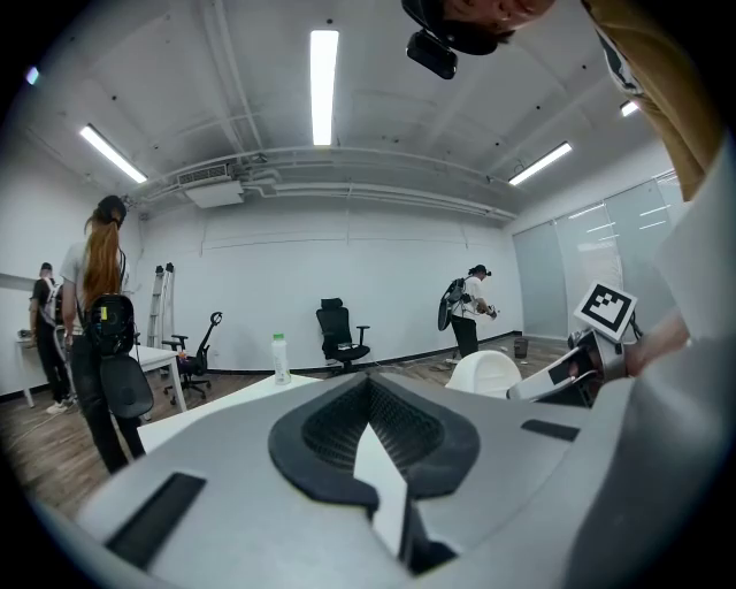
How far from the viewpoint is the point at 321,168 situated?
245.9 centimetres

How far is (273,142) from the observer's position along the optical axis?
6.338ft

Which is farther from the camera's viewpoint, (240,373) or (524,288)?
(524,288)

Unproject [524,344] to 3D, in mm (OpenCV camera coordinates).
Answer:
(2585, 877, 2213)

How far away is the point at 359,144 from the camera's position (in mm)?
2467

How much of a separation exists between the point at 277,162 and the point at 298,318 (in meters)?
2.368

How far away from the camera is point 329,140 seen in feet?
4.954

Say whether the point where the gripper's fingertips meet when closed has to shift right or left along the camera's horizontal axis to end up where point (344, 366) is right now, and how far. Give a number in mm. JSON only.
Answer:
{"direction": "left", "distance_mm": 330}

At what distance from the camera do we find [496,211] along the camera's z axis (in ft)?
9.589

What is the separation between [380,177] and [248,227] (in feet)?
7.969

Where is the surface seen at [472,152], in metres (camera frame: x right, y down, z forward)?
(2.075, -2.779, 2.592)

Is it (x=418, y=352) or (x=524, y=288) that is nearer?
(x=418, y=352)

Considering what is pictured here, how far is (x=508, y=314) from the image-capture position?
3.515 meters

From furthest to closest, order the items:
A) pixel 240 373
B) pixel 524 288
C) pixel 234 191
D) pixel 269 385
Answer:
pixel 524 288
pixel 240 373
pixel 234 191
pixel 269 385

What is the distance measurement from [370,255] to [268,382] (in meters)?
2.530

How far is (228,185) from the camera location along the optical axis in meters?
1.817

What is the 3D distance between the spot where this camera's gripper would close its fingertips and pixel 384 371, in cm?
265.5

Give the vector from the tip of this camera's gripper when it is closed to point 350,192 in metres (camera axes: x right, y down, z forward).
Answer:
(-0.273, -1.529, 2.263)

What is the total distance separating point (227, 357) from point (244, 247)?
1.782m

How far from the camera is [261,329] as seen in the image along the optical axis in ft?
7.857

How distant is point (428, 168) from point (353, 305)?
8.932 feet

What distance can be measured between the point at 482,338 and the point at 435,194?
304.1 centimetres

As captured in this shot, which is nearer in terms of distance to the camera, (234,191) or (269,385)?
(269,385)

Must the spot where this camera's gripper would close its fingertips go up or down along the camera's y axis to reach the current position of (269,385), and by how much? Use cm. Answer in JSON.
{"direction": "down", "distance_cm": 29.4}

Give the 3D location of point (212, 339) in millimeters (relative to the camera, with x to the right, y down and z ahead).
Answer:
(-2492, 778, 2169)

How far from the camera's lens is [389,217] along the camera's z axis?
3.016 metres

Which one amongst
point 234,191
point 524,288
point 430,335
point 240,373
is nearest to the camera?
point 234,191
